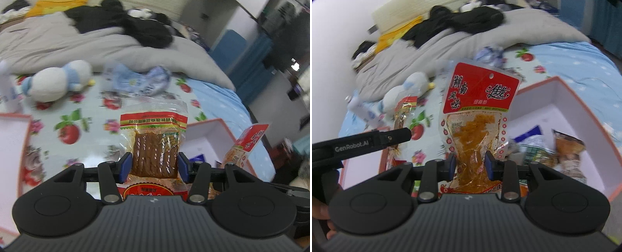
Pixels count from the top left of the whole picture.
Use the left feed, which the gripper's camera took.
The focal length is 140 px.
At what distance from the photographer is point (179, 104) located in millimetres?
186

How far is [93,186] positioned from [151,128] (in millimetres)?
263

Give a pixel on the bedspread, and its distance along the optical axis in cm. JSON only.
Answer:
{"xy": [77, 108], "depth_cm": 43.5}

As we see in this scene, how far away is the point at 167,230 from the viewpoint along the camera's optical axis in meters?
0.042

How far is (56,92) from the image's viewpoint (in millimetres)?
362

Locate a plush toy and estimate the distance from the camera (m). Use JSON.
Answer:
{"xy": [58, 85], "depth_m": 0.359}

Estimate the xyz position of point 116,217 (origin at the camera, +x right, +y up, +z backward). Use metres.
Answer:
(-0.015, -0.038, -0.047)

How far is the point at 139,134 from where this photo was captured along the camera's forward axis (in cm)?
16.8

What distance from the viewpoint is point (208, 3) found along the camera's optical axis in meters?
1.445

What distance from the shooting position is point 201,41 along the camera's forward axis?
5.739 feet

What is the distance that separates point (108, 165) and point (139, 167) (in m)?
0.058

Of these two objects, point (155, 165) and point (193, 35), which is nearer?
point (155, 165)

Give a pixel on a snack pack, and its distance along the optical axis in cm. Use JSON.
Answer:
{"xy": [154, 139], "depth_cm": 16.2}

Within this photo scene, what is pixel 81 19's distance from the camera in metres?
0.657

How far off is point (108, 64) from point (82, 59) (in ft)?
0.366

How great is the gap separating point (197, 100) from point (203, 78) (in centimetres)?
20.4

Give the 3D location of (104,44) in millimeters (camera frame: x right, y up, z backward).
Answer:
(-225, 341, -549)

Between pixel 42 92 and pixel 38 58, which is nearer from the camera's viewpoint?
pixel 42 92

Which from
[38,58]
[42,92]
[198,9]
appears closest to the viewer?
[42,92]

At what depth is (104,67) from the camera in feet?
1.662
